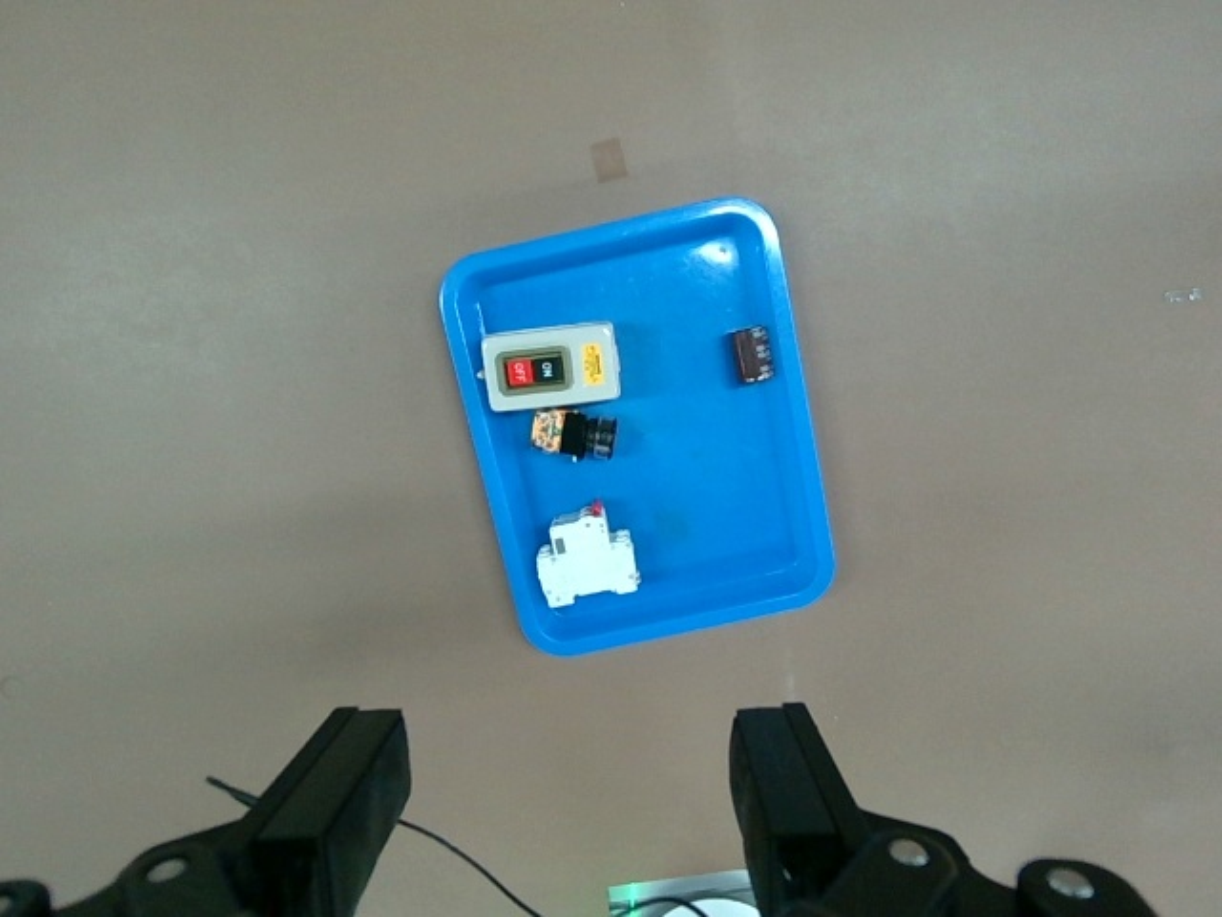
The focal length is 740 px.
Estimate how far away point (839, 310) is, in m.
0.596
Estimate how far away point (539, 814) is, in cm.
67.9
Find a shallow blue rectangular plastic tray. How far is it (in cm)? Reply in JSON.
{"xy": [711, 478], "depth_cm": 62.2}
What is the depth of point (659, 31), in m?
0.555
